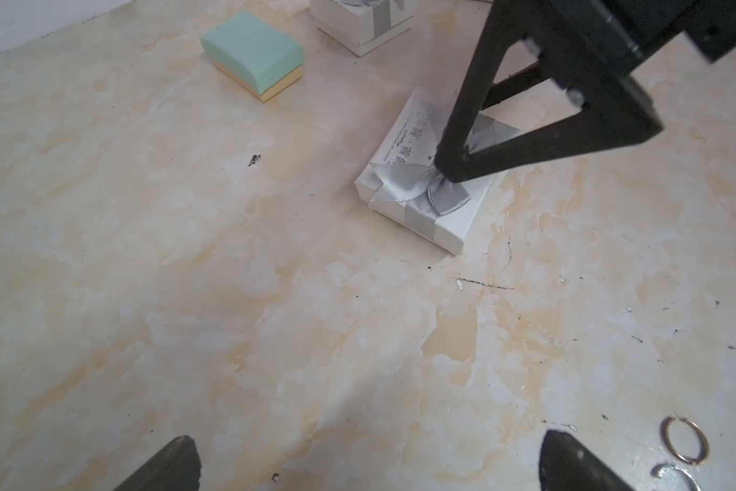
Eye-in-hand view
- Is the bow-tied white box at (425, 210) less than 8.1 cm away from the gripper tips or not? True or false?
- False.
